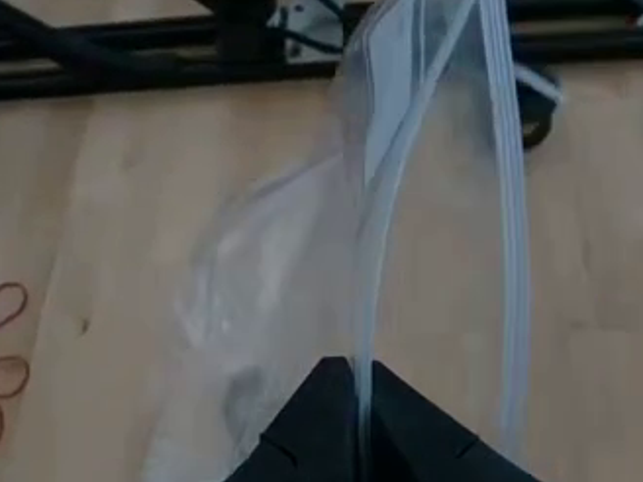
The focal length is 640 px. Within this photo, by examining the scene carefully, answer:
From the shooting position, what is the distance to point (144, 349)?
0.463m

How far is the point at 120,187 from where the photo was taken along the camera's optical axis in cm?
54.4

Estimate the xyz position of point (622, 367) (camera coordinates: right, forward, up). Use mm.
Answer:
(201, 431, -85)

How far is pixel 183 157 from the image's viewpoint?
0.556 meters

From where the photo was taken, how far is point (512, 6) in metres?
0.596

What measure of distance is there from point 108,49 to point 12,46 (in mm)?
111

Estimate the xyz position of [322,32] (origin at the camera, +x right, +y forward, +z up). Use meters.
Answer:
(0.000, 0.591, 0.189)

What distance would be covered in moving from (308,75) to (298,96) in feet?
0.079

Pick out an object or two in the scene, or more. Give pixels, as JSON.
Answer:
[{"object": "clear plastic bag", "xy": [438, 144]}]

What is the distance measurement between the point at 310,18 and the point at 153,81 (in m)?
0.157

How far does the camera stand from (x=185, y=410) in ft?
1.441

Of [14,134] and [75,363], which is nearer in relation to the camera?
[75,363]

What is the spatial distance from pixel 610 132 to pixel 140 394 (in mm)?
423

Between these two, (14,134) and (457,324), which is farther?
(14,134)

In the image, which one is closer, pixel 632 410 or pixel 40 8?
pixel 632 410

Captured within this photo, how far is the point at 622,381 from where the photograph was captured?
1.399ft

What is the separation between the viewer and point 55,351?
1.532 feet

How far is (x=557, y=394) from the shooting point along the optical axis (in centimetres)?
42.5
